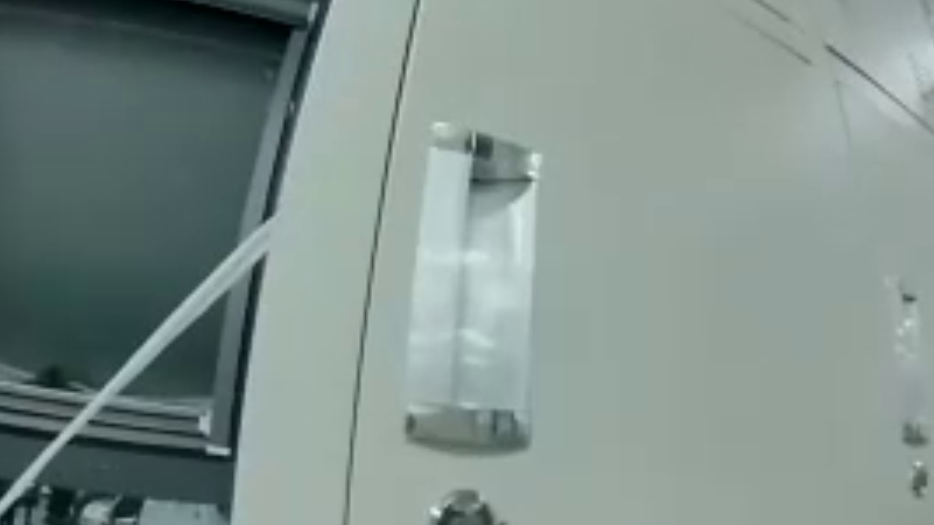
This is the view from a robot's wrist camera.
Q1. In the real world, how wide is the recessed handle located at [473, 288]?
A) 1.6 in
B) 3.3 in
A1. A

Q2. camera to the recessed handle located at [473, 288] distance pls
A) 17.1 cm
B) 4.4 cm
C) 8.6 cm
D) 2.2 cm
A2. A

